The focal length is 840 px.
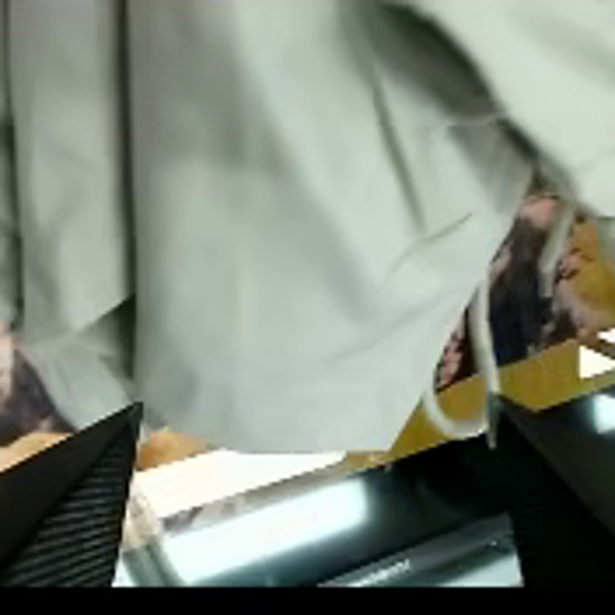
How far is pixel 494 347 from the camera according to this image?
34.5 cm

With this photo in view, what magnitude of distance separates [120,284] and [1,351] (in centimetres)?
4.5

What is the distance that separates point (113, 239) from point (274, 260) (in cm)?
4.9

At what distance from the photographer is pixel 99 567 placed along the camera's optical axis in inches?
4.54

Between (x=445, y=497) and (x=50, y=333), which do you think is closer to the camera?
(x=50, y=333)

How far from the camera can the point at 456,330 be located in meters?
0.332

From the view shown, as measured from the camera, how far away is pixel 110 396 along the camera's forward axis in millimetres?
266

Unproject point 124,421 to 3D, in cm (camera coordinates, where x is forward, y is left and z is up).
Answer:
(13.0, 2.8, -1.8)

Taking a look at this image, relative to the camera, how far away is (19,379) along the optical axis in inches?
10.26

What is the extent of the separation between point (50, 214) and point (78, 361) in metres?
0.049

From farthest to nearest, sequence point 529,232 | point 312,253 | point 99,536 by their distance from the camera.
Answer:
point 529,232 → point 312,253 → point 99,536

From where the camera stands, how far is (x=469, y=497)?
0.358 m

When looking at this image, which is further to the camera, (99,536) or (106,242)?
(106,242)

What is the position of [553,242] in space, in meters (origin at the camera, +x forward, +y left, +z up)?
(0.341, -0.100, 0.026)

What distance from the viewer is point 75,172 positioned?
0.236 meters

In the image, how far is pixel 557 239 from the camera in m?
0.341

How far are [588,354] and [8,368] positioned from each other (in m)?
0.245

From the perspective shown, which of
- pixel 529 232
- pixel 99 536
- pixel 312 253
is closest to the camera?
pixel 99 536

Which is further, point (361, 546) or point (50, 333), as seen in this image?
point (361, 546)

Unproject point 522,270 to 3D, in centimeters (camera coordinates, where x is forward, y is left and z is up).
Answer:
(34.1, -8.7, 1.5)

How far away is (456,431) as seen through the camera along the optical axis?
13.52 inches

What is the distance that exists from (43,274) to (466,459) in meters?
0.195

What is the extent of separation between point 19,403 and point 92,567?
0.162m
